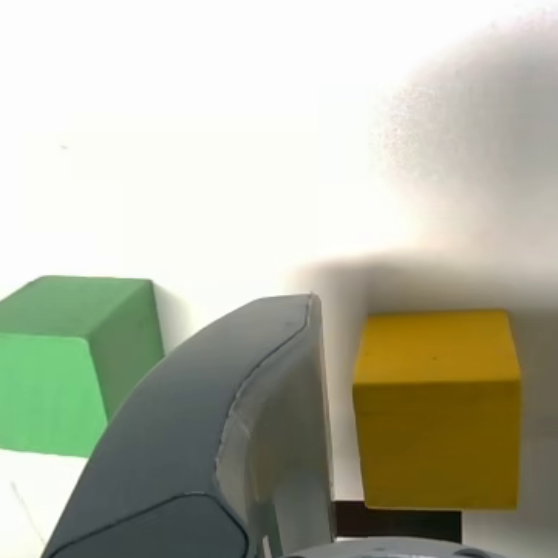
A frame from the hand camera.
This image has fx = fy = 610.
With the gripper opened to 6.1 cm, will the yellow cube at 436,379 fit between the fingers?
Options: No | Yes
Yes
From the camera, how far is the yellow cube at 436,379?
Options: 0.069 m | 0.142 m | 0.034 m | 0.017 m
0.142 m
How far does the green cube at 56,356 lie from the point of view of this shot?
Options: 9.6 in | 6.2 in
6.2 in
